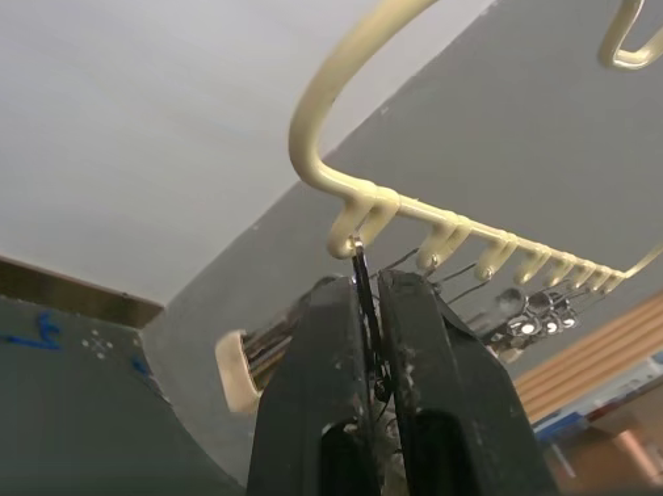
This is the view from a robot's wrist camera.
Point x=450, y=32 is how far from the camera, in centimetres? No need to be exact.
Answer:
95 centimetres.
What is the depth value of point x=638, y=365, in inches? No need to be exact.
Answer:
20 inches.
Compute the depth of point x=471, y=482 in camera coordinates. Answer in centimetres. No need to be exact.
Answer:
6 centimetres.
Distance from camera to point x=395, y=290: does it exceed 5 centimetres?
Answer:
Yes.
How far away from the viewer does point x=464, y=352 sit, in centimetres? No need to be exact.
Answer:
7 centimetres.
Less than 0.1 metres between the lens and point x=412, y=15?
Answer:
Yes.
